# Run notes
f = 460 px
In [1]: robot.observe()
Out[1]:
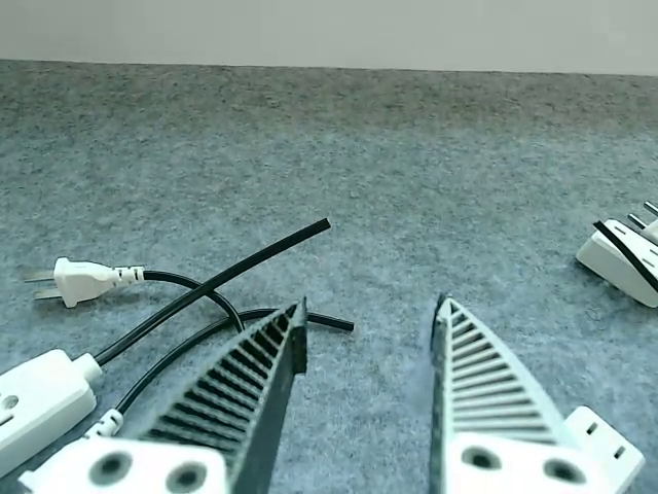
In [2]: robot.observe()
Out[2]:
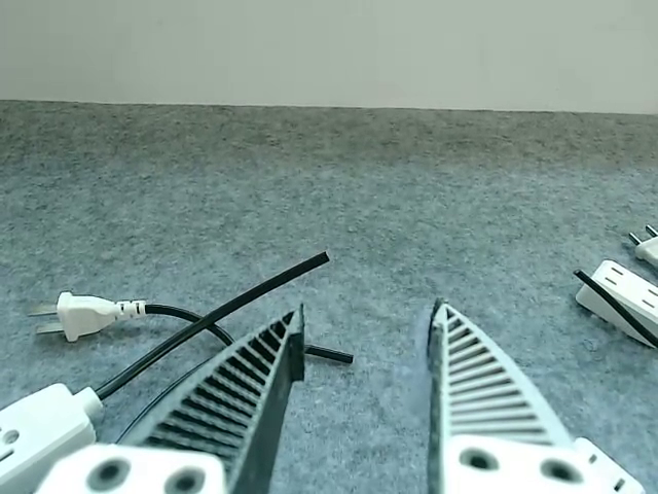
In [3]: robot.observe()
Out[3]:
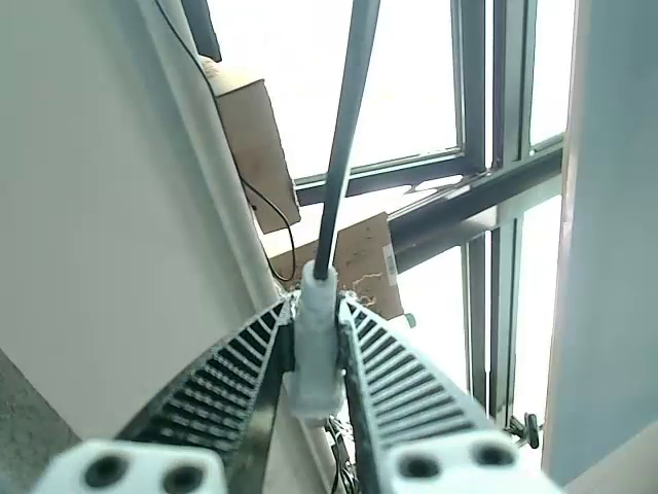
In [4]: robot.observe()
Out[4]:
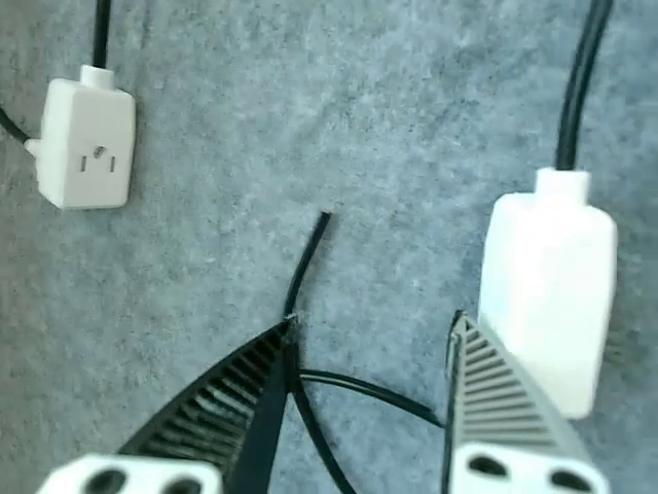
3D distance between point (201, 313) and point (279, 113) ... 9.8 cm.
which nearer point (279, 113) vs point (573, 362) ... Point (573, 362).
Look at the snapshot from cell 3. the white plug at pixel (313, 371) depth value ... 12.7 cm.
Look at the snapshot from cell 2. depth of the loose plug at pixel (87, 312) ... 23.0 cm.
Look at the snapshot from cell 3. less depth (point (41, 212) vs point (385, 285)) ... Point (41, 212).
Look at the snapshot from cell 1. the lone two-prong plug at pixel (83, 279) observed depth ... 22.6 cm.
